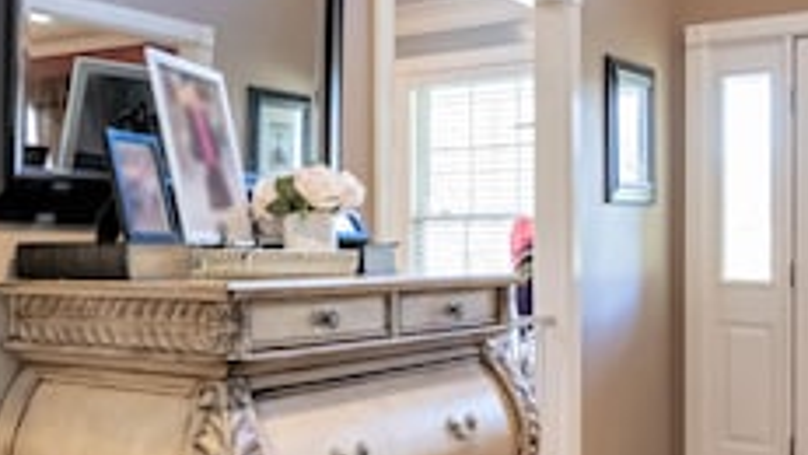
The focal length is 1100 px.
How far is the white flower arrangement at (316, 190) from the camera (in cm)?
212.3
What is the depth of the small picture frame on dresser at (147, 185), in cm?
202.5
